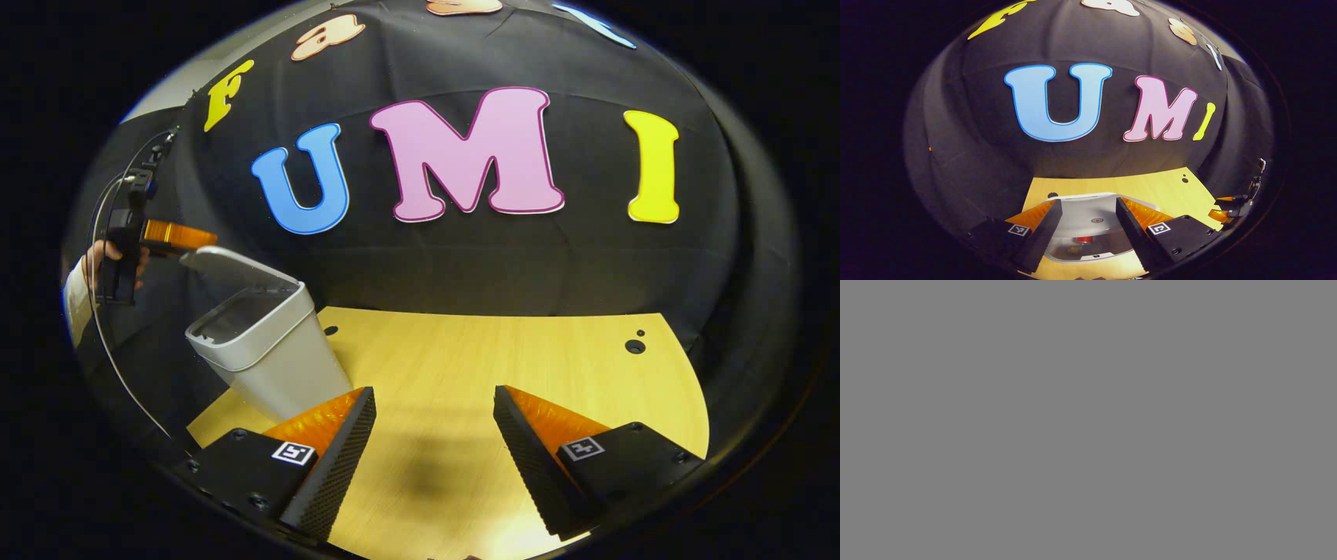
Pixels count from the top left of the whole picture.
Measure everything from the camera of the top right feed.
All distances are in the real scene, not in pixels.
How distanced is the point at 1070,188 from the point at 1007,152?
1.252 feet

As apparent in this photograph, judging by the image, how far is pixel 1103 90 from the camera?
36.5cm

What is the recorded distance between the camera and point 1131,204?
0.126 m

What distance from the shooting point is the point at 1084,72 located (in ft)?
1.051

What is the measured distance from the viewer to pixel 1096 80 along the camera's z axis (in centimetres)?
33.8

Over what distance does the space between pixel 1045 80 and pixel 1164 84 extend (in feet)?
1.374

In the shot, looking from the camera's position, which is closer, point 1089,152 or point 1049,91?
point 1049,91

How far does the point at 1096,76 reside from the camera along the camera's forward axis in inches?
12.96

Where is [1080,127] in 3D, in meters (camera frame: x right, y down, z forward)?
(-0.031, -0.062, 0.439)

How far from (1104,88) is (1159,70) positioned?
227 millimetres

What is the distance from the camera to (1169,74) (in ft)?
1.066

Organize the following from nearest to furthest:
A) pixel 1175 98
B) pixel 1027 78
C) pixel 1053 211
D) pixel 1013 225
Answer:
pixel 1013 225, pixel 1053 211, pixel 1027 78, pixel 1175 98

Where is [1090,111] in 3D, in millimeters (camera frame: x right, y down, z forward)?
(5, -119, 403)

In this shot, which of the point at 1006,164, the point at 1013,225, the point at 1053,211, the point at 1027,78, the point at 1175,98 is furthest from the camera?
the point at 1006,164

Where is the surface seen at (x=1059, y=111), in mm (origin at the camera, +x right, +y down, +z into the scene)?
(-99, -119, 395)

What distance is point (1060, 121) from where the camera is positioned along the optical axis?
1.370 feet

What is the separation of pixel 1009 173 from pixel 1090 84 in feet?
2.066

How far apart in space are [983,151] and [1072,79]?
55.3 centimetres

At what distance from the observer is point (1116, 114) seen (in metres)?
0.427

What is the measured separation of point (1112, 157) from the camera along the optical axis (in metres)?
0.567

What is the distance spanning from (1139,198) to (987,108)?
0.844m

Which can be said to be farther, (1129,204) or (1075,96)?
(1075,96)

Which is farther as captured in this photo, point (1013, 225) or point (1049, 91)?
point (1049, 91)
